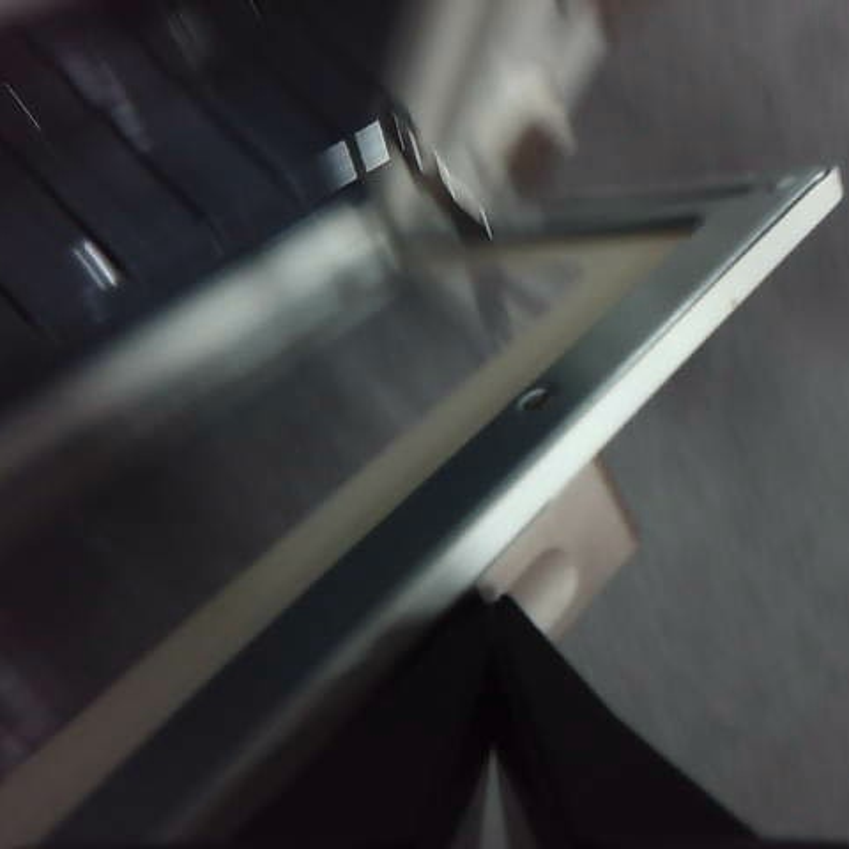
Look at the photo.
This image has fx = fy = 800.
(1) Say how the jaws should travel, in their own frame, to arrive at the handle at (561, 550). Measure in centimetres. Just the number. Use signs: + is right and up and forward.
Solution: (1.1, 0.4, 1.3)
